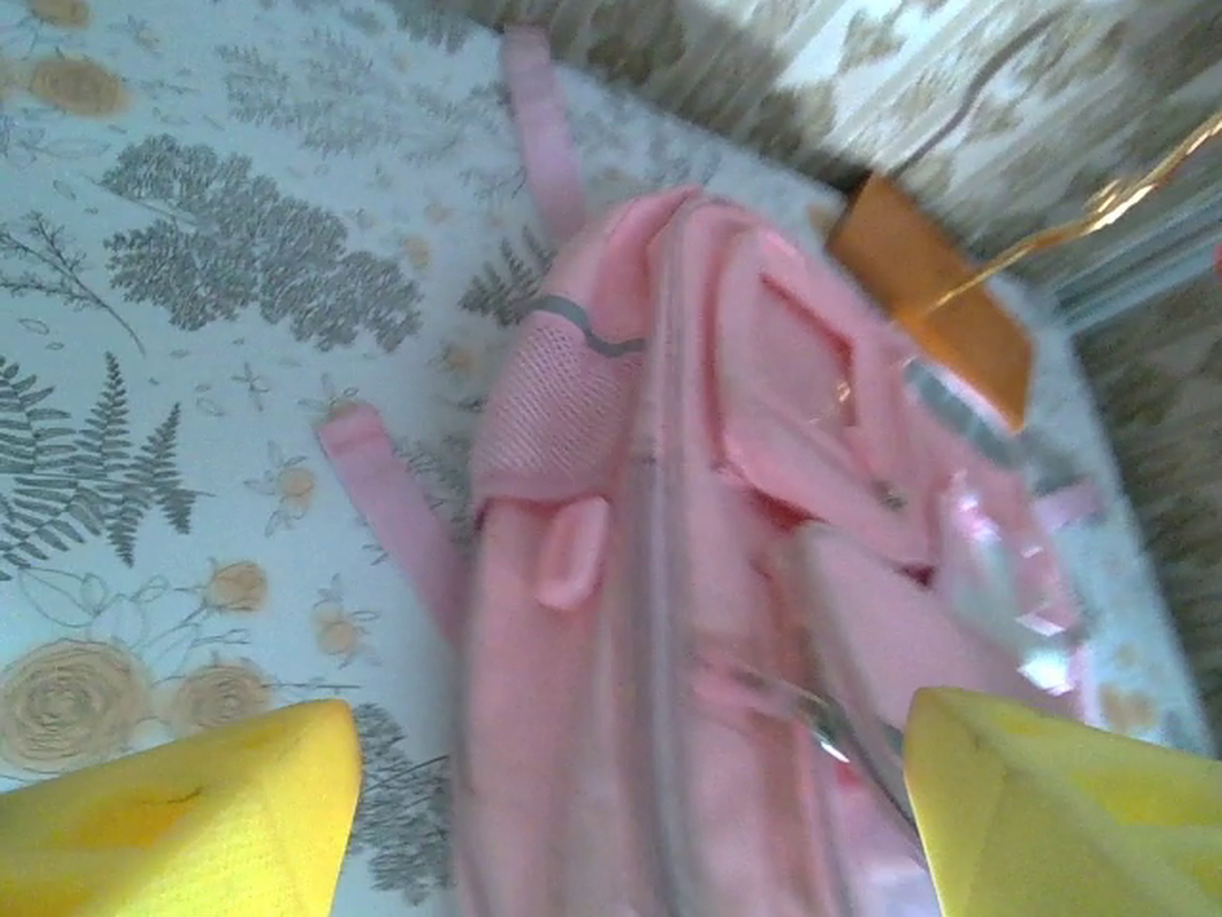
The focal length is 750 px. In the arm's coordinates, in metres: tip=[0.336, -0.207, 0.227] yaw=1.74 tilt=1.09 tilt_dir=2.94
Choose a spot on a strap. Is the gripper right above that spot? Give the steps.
Strap: pixel (388, 495)
Where the gripper would land: (275, 825)
Gap right in the image ≈ 0.018 m
Gap up in the image ≈ 0.121 m
Image right, in the arm's axes = (cos(yaw), sin(yaw)) = (cos(1.74), sin(1.74)) = (-0.168, 0.986)
Image up, in the arm's axes = (-sin(yaw), cos(yaw)) = (-0.986, -0.168)
Move = gap right * image right + gap up * image up = 0.018 * (-0.168, 0.986) + 0.121 * (-0.986, -0.168) = (-0.122, -0.003) m
New position = tip + move = (0.336, -0.207) + (-0.122, -0.003) = (0.214, -0.210) m
Distance to move = sqrt((-0.122)^2 + (-0.003)^2) = 0.122 m
Lined up (within 0.02 m)? 0.122 >= 0.02, so no
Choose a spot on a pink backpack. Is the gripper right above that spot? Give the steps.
Pink backpack: pixel (745, 545)
Where the gripper would land: (275, 825)
Gap right in the image ≈ 0.118 m
Gap up in the image ≈ 0.087 m
Image right, in the arm's axes = (cos(yaw), sin(yaw)) = (cos(1.74), sin(1.74)) = (-0.168, 0.986)
Image up, in the arm's axes = (-sin(yaw), cos(yaw)) = (-0.986, -0.168)
Move = gap right * image right + gap up * image up = 0.118 * (-0.168, 0.986) + 0.087 * (-0.986, -0.168) = (-0.106, 0.102) m
New position = tip + move = (0.336, -0.207) + (-0.106, 0.102) = (0.230, -0.105) m
Distance to move = sqrt((-0.106)^2 + 0.102^2) = 0.147 m
Lined up (within 0.02 m)? 0.147 >= 0.02, so no
